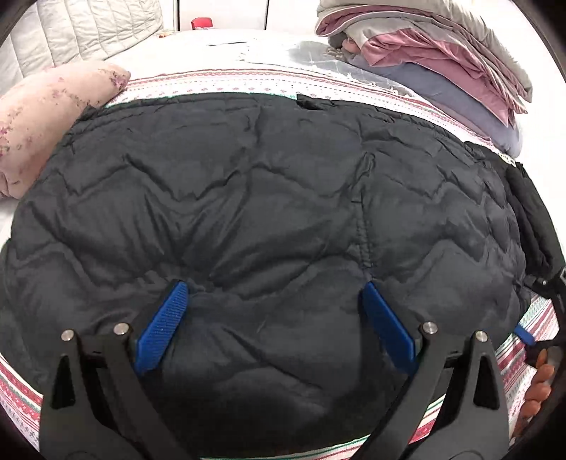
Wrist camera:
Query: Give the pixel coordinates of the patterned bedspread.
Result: (219,79)
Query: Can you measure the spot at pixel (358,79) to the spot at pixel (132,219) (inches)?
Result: 23.2 inches
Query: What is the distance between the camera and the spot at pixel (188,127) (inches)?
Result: 7.9 inches
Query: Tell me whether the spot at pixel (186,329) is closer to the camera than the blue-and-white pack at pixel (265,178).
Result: Not in the image
